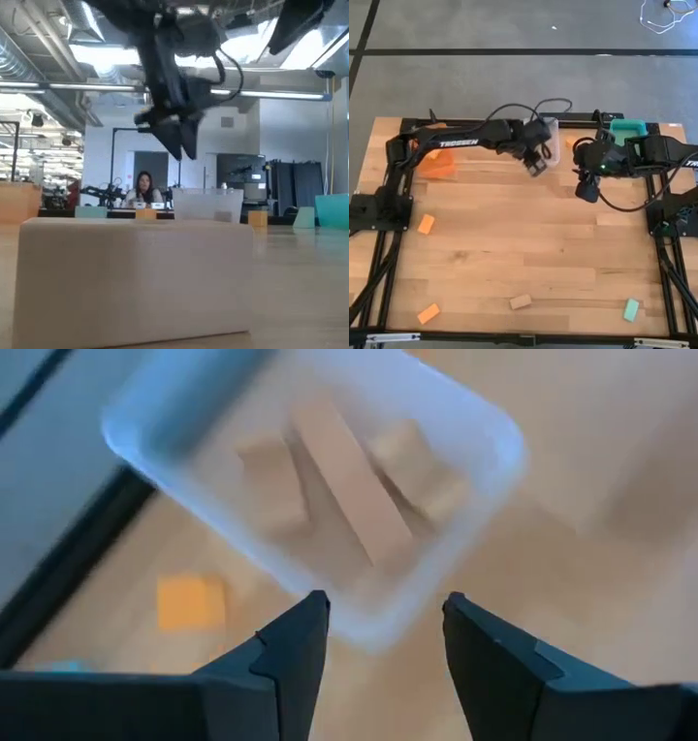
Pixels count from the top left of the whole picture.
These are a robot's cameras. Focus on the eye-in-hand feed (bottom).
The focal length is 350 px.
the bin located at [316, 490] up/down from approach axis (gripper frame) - Up 0.013 m.
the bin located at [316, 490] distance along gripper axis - 0.127 m.
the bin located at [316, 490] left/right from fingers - Left 0.033 m.
